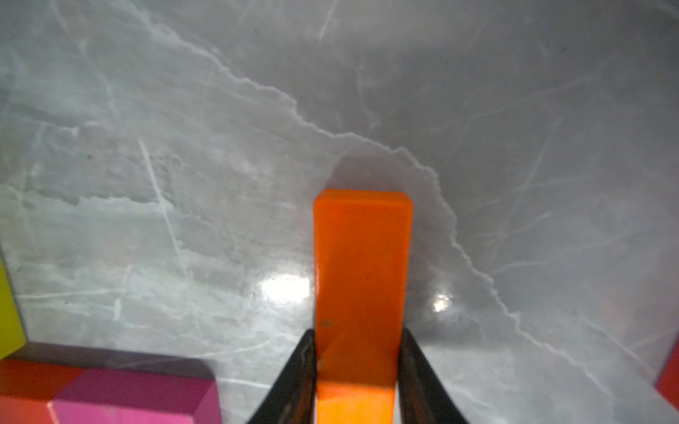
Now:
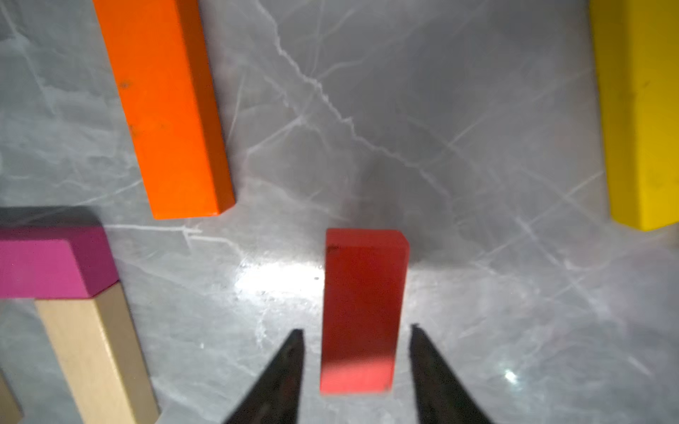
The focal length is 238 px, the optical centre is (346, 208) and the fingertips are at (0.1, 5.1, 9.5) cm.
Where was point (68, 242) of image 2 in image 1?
[191, 418]
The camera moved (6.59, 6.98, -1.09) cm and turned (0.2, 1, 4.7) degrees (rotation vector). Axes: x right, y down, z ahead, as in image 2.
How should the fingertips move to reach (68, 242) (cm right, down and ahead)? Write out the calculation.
Match in image 1: (191, 418)
Lens distortion: small
Without the rotation = (191, 418) rotated by (-0.2, -1, -4.7) degrees = (203, 434)
Disparity in y = 434 - 242 = 192 px
Pixels from centre = 434 - 208 = 226 px
Depth = (focal length · move down - pixels from centre · move ahead) / disparity = (238 · 6.98 - 226 · (-1.09)) / 192 = (1661.24 - (-246.34)) / 192 = 1907.58 / 192 = 9.9 cm
Right of the camera = (x - centre x) · depth / focal length = (68 - 346) · 9.9 / 238 = -11.6 cm
Down from the camera = (y - centre y) · depth / focal length = (242 - 208) · 9.9 / 238 = 1.4 cm
From the fingertips = (right, down, depth) - fingertips = (-11.6, 1.4, 9.9) - (0.1, 5.1, 9.5) = (-11.7, -3.7, 0.4) cm
Between the fingers? no
